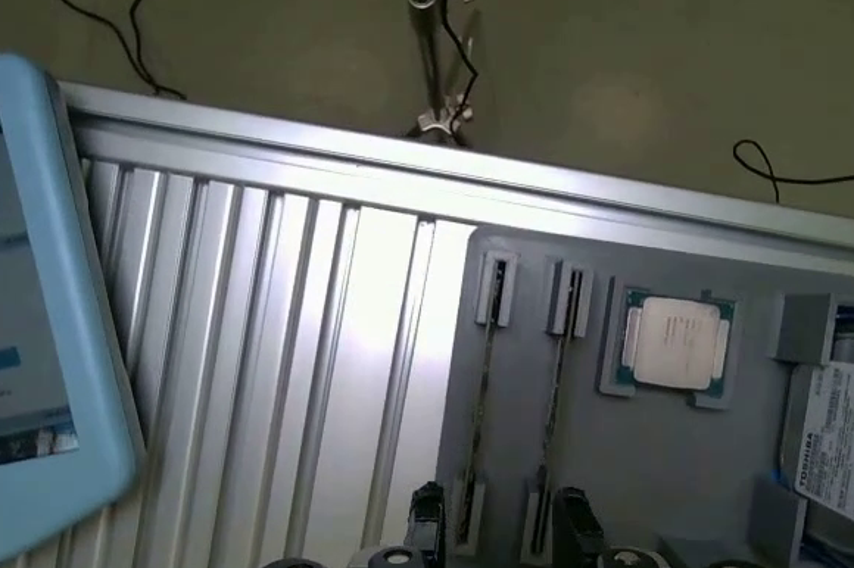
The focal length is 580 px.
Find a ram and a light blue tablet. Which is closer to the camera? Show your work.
Ram: at (483, 402), depth ~ 28.8 cm
Light blue tablet: at (39, 284), depth ~ 25.9 cm
Comparison: 25.9 < 28.8
Answer: light blue tablet
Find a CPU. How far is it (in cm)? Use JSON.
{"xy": [676, 345], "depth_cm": 27.6}
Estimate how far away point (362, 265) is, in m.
0.298
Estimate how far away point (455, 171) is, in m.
0.295
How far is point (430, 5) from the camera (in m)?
0.467
